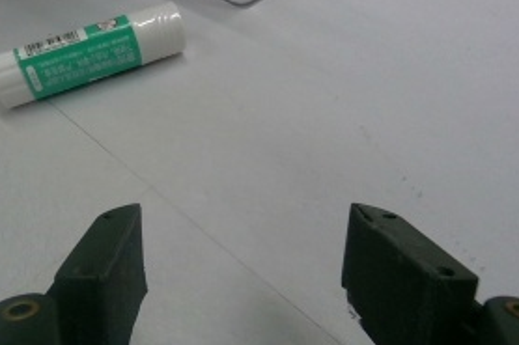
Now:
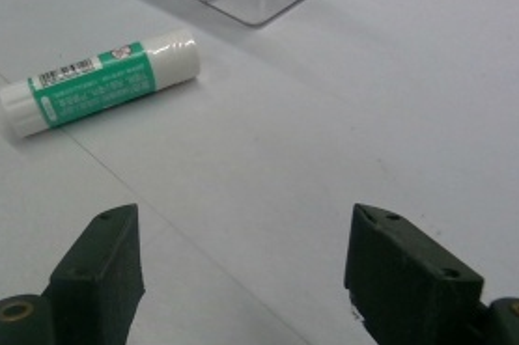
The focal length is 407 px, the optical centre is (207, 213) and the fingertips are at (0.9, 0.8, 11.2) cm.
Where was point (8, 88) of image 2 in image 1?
out of view
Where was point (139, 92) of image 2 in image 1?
[124, 65]
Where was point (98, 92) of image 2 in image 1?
[83, 62]
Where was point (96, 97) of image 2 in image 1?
[81, 68]
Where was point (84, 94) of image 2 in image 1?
[70, 64]
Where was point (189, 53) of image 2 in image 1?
[174, 26]
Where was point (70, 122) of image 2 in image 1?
[56, 94]
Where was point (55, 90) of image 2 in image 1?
[39, 60]
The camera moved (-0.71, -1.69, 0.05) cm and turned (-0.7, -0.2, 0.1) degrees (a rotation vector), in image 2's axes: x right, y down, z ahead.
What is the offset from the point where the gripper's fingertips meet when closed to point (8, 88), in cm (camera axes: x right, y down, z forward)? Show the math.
Match in image 1: out of view, so can't triangulate
Depth by eye ≈ 18.8 cm
Right of the camera = (x - centre x) × depth / focal length = (8 - 207) × 18.8 / 407 = -9.2 cm
Down from the camera = (y - centre y) × depth / focal length = (88 - 213) × 18.8 / 407 = -5.8 cm
Offset = (right, down, depth) - fingertips = (-9.2, -5.8, 18.8) - (0.9, 0.8, 11.2) = (-10.1, -6.6, 7.6) cm
Between the fingers? no
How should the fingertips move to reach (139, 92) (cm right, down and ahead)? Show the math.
Match in image 1: (124, 65)
Lens distortion: small
Without the rotation = (124, 65) rotated by (0.7, 0.2, -0.1) degrees = (125, 60)
Disparity in y = 60 - 92 = -32 px
Pixels from centre = 60 - 213 = -153 px
Depth = (focal length × move down - pixels from centre × move ahead) / disparity = (407 × (-1.69) - (-153) × 0.05) / (-32) = (-687.83 - (-7.65)) / (-32) = -680.18 / (-32) = 21.3 cm
Right of the camera = (x - centre x) × depth / focal length = (139 - 207) × 21.3 / 407 = -3.6 cm
Down from the camera = (y - centre y) × depth / focal length = (92 - 213) × 21.3 / 407 = -6.3 cm
Offset = (right, down, depth) - fingertips = (-3.6, -6.3, 21.3) - (0.9, 0.8, 11.2) = (-4.5, -7.1, 10.1) cm
Between the fingers? no
